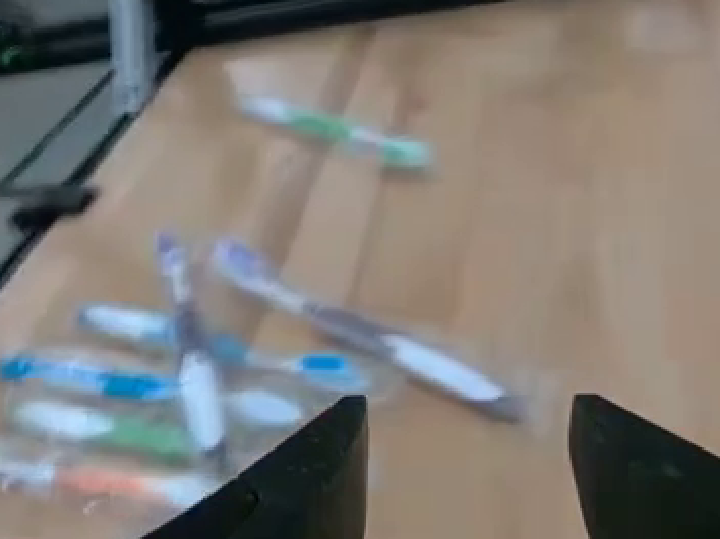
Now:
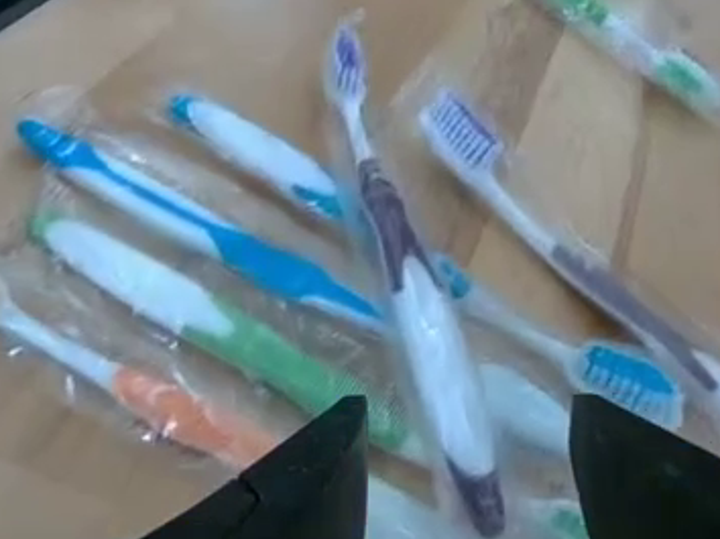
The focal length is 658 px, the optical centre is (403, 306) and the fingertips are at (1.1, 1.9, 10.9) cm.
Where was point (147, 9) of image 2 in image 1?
[60, 263]
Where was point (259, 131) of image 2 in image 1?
[124, 311]
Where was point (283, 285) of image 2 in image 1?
[134, 394]
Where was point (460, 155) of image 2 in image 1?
[243, 274]
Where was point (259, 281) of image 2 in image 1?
[122, 397]
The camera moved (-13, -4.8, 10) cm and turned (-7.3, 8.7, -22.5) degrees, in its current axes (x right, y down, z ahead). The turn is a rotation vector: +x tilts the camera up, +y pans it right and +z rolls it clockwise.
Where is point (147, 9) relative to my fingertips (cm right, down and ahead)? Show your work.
In image 1: (60, 263)
Lens distortion: small
With the camera's turn undone = (60, 263) rotated by (7.3, -8.7, 22.5) degrees = (-23, 4)
Parallax in x = -23 - 147 = -170 px
Pixels from centre = -23 - 403 = -426 px
Depth = (focal length * move right - pixels from centre * move ahead) / parallax = (658 * (-13) - (-426) * 10) / (-170) = (-8554 - (-4260)) / (-170) = -4294 / (-170) = 25.3 cm
Right of the camera ~ -9.9 cm
Down from the camera ~ -11.5 cm
From the fingertips = (right, down, depth) - fingertips = (-9.9, -11.5, 25.3) - (1.1, 1.9, 10.9) = (-11.0, -13.4, 14.4) cm
If I closed now, would that point be between the fingertips? no
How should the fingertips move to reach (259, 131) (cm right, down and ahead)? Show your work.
In image 1: (124, 311)
Lens distortion: small
With the camera's turn undone = (124, 311) rotated by (7.3, -8.7, 22.5) degrees = (32, 87)
Parallax in x = 32 - 259 = -227 px
Pixels from centre = 32 - 403 = -371 px
Depth = (focal length * move right - pixels from centre * move ahead) / parallax = (658 * (-13) - (-371) * 10) / (-227) = (-8554 - (-3710)) / (-227) = -4844 / (-227) = 21.3 cm
Right of the camera = (x - centre x) * depth / focal length = (259 - 403) * 21.3 / 658 = -4.7 cm
Down from the camera = (y - centre y) * depth / focal length = (131 - 306) * 21.3 / 658 = -5.7 cm
From the fingertips = (right, down, depth) - fingertips = (-4.7, -5.7, 21.3) - (1.1, 1.9, 10.9) = (-5.8, -7.6, 10.4) cm
If I closed now, would that point be between the fingertips? no
